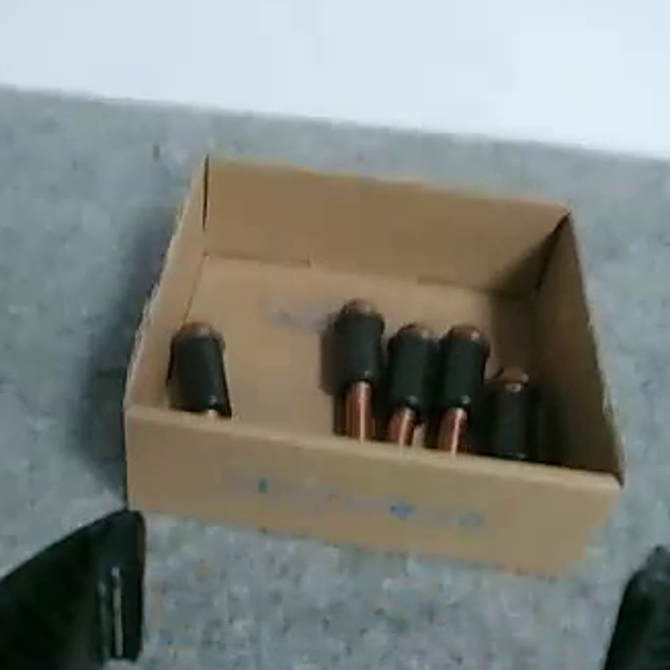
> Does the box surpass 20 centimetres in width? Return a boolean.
false
